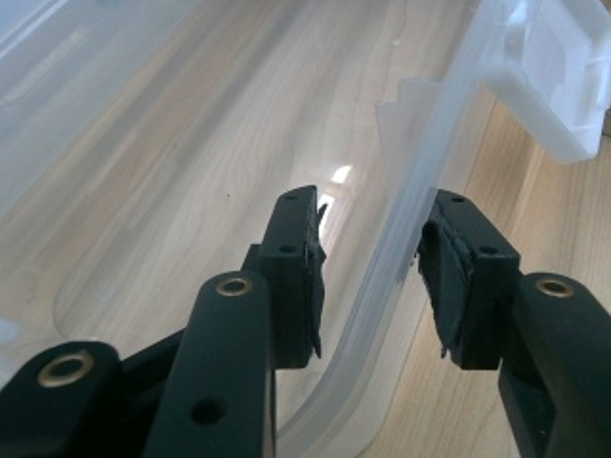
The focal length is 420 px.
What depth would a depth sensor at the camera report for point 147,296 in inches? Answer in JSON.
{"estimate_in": 8.2}
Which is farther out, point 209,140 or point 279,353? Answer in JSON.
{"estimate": "point 209,140"}
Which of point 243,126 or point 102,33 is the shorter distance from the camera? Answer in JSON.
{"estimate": "point 243,126"}
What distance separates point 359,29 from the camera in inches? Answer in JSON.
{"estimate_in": 10.8}
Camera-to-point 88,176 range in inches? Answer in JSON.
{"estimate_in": 10.5}
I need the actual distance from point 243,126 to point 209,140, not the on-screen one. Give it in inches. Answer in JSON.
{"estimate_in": 0.9}
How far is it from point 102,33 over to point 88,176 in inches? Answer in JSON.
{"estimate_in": 6.2}
